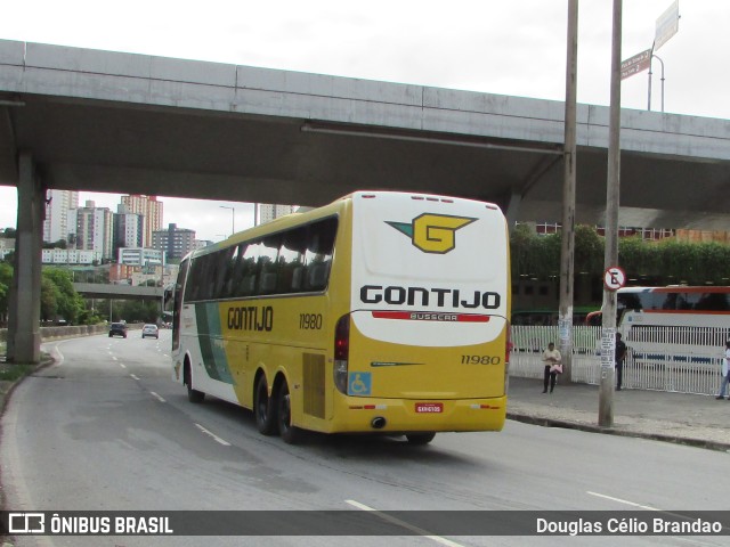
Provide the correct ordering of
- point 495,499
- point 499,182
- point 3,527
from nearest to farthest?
point 3,527, point 495,499, point 499,182

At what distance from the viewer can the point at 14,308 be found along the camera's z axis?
29.6 meters

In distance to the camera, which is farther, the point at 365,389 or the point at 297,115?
the point at 297,115

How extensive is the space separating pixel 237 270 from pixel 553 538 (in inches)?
382

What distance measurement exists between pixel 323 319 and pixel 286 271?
2.02 metres

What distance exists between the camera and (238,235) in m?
15.8

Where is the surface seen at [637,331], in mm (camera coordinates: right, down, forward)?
(8873, 1879, 25578)

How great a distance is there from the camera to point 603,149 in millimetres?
26672

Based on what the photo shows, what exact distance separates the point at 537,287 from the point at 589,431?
2420 inches

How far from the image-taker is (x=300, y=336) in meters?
11.9

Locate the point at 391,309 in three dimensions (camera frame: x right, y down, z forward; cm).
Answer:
(37, 49, 1069)

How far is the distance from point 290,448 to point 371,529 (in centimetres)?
497

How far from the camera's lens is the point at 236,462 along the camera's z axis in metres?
10.9

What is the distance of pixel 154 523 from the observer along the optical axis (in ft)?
24.7

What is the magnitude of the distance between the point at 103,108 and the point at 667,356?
1853 centimetres

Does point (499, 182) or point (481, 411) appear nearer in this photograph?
point (481, 411)

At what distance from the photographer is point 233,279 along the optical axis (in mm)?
15781

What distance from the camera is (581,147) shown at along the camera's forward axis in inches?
1036

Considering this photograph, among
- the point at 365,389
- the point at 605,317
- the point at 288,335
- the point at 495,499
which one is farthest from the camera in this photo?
the point at 605,317

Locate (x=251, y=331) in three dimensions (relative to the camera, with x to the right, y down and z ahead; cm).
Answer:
(-206, 105, 1426)

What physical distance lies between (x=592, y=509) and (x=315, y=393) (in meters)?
4.29

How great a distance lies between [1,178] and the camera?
32.5m

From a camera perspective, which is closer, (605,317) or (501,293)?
(501,293)
